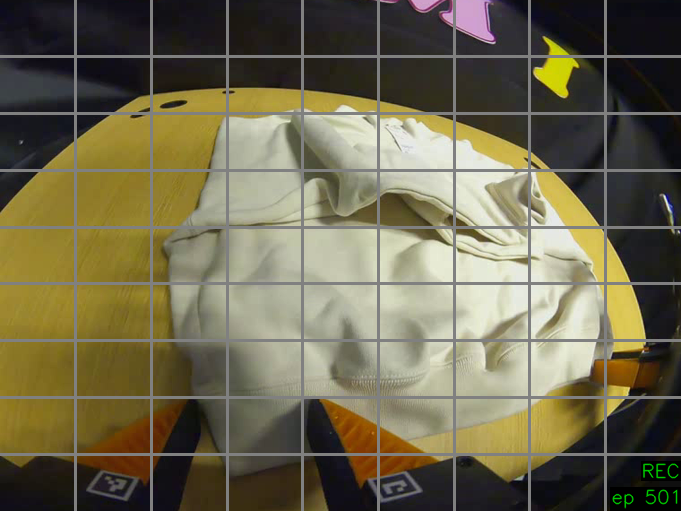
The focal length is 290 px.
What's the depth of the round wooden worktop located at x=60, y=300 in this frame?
12.9 cm

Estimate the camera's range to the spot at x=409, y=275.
19.5 cm

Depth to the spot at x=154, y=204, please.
21.4 cm

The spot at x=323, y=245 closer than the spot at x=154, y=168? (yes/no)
yes

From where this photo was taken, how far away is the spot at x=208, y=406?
11.2 cm

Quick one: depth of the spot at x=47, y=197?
19.6 cm

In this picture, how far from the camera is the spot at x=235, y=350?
13.4 cm

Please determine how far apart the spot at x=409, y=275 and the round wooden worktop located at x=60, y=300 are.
25.3 cm

